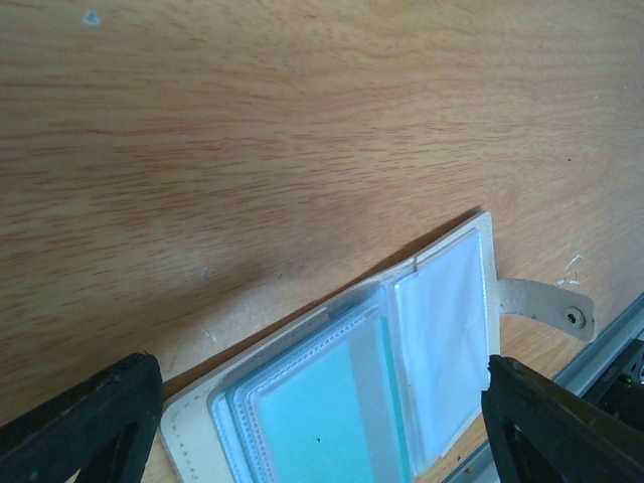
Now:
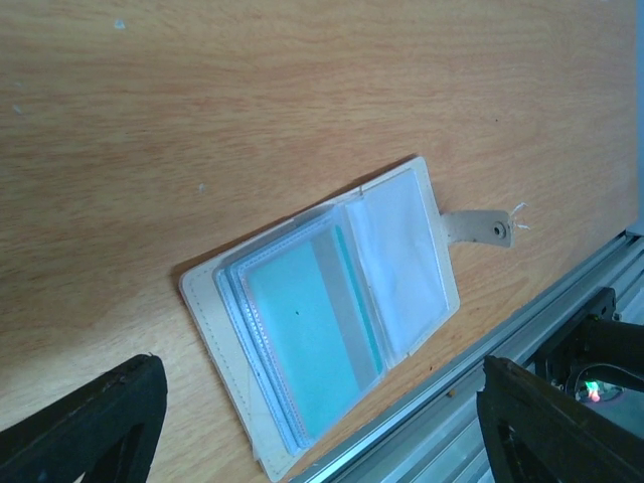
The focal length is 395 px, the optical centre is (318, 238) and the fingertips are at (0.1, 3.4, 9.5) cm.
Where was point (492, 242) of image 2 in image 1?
[561, 327]
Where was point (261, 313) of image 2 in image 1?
[270, 447]
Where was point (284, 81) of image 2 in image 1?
[337, 112]
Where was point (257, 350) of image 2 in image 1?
out of view
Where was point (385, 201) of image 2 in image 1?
[442, 273]
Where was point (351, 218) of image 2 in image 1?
[400, 301]
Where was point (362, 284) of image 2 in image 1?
[401, 382]
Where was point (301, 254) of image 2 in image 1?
[333, 358]
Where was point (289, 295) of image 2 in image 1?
[311, 416]
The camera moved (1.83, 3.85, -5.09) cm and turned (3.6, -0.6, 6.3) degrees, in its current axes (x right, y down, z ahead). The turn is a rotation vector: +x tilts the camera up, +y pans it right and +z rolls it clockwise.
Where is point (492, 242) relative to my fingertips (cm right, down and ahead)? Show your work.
In image 1: (561, 327)
Lens distortion: small
Corrected for the turn = (561, 327) rotated by (-3.6, 0.6, -6.3) degrees = (580, 326)
Shift in x = 580 - 492 = 88 px
Pixels from centre = 580 - 318 = 262 px
Depth = (focal length * move right - pixels from centre * move ahead) / shift = (395 * 1.83 - 262 * (-5.09)) / 88 = (722.85 - (-1333.58)) / 88 = 2056.43 / 88 = 23.4 cm
Right of the camera = (x - centre x) * depth / focal length = (492 - 318) * 23.4 / 395 = 10.3 cm
Down from the camera = (y - centre y) * depth / focal length = (242 - 238) * 23.4 / 395 = 0.2 cm
Offset = (right, down, depth) - fingertips = (10.3, 0.2, 23.4) - (0.1, 3.4, 9.5) = (10.2, -3.2, 13.9) cm
Would the fingertips close on that exact spot? no
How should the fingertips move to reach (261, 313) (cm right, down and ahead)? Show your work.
In image 1: (270, 447)
Lens distortion: small
Corrected for the turn = (270, 447) rotated by (-3.6, 0.6, -6.3) degrees = (298, 484)
Shift in y = 484 - 313 = 171 px
Pixels from centre = 484 - 238 = 246 px
Depth = (focal length * move down - pixels from centre * move ahead) / shift = (395 * 3.85 - 246 * (-5.09)) / 171 = (1520.75 - (-1252.14)) / 171 = 2772.89 / 171 = 16.2 cm
Right of the camera = (x - centre x) * depth / focal length = (261 - 318) * 16.2 / 395 = -2.3 cm
Down from the camera = (y - centre y) * depth / focal length = (313 - 238) * 16.2 / 395 = 3.1 cm
Offset = (right, down, depth) - fingertips = (-2.3, 3.1, 16.2) - (0.1, 3.4, 9.5) = (-2.4, -0.3, 6.7) cm
Would the fingertips close on that exact spot? no
